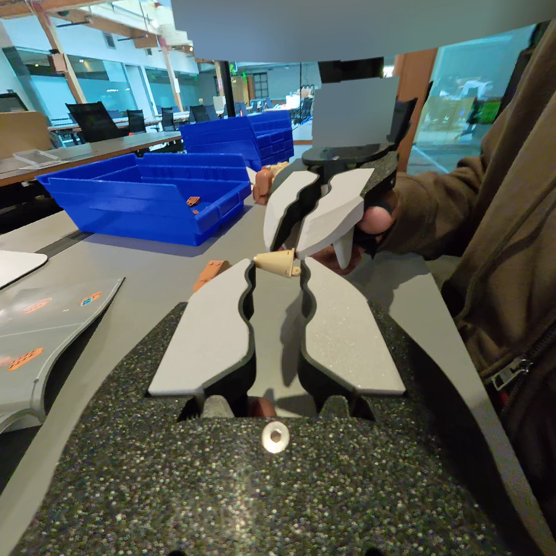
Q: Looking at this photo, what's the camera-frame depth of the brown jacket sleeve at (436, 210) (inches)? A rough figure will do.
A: 11 inches.
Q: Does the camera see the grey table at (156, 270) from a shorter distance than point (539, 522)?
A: No.
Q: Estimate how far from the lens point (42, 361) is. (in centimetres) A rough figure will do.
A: 19 centimetres.
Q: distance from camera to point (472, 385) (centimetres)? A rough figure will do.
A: 18 centimetres.
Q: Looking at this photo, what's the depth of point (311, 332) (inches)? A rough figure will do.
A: 3 inches.
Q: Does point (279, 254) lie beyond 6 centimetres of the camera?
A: Yes.
